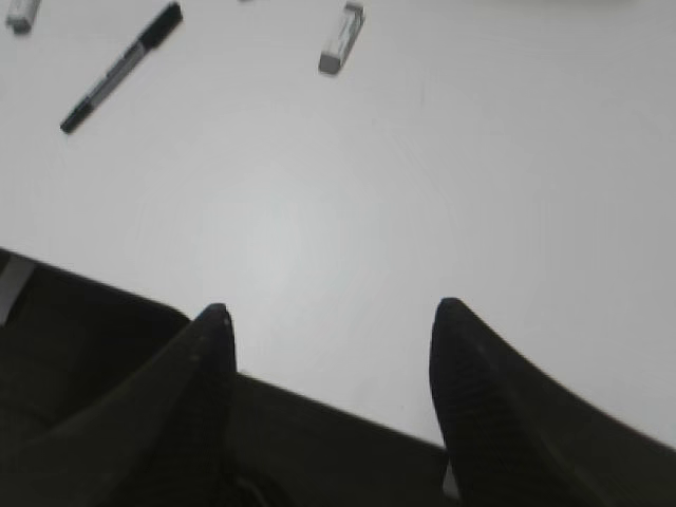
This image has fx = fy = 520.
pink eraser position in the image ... not in this picture
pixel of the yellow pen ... not in view
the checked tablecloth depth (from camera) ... not in view
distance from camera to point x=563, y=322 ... 33.2 cm
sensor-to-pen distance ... 41.1 cm
